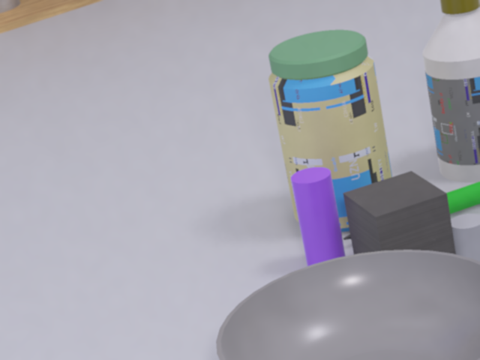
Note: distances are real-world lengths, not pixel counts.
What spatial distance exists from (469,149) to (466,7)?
0.366 ft

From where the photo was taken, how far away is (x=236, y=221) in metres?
1.142

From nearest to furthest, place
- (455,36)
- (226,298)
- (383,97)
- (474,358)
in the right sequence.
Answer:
1. (474,358)
2. (226,298)
3. (455,36)
4. (383,97)

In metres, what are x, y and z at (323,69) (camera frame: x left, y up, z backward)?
(-0.061, 0.081, -1.033)

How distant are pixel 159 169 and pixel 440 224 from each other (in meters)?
0.372

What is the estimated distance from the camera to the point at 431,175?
1153 millimetres

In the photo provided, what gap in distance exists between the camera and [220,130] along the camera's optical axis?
4.429 feet

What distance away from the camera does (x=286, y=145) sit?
107.3 centimetres

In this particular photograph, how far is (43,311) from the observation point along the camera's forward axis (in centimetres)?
105.4

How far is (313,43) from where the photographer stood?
1068mm

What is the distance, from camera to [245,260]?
1.070 m

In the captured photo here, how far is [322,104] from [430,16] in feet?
1.846

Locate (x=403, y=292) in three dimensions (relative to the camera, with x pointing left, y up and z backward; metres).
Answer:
(-0.107, -0.074, -0.922)

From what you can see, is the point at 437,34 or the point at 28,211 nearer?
the point at 437,34

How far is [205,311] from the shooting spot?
3.293ft

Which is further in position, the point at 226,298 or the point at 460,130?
the point at 460,130

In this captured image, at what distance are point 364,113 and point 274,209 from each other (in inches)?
5.45
